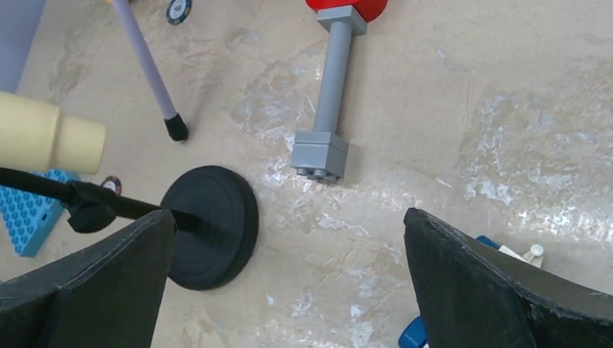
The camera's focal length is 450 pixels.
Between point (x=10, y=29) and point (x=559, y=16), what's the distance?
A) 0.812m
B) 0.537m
A) 0.812m
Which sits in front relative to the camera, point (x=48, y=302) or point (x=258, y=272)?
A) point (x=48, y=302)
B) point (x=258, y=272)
A) point (x=48, y=302)
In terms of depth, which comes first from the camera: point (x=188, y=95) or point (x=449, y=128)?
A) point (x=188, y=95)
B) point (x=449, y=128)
B) point (x=449, y=128)
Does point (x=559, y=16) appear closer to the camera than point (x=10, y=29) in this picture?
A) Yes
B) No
A) Yes
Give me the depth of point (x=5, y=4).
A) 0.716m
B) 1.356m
A) 0.716m
